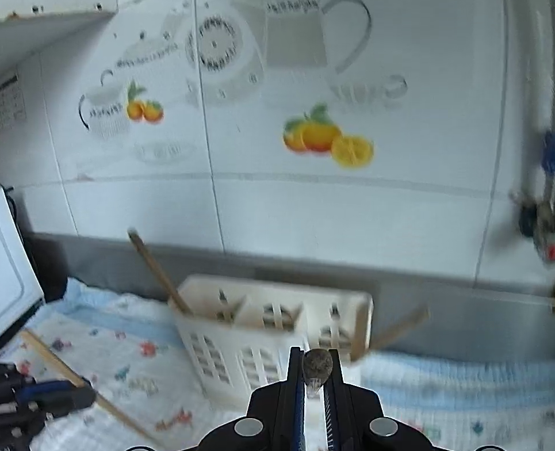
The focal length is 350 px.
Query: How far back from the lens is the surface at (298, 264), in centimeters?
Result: about 44.5 cm
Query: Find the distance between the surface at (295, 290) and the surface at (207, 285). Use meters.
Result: about 0.098 m
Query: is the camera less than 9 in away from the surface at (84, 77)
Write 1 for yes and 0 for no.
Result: 0
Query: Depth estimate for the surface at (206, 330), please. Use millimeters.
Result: about 322 mm
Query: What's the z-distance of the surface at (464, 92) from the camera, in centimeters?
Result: about 29.8 cm
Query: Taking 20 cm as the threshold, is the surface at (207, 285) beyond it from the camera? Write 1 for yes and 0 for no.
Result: 1
